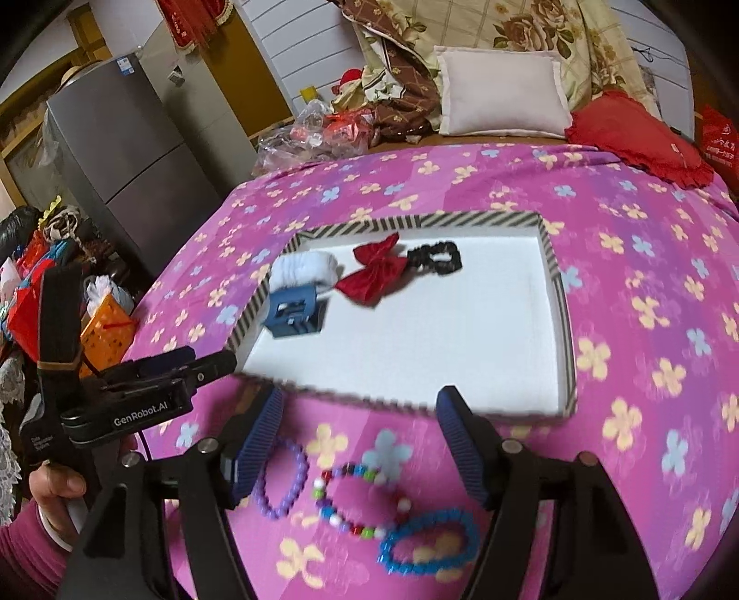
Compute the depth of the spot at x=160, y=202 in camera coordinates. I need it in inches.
41.0 in.
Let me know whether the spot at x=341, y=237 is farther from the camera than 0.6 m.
No.
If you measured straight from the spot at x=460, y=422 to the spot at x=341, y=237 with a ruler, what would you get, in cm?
33.4 cm.
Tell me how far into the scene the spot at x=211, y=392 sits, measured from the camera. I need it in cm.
31.0 cm.
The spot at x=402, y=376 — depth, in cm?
23.8 cm.
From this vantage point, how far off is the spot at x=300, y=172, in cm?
75.5 cm.
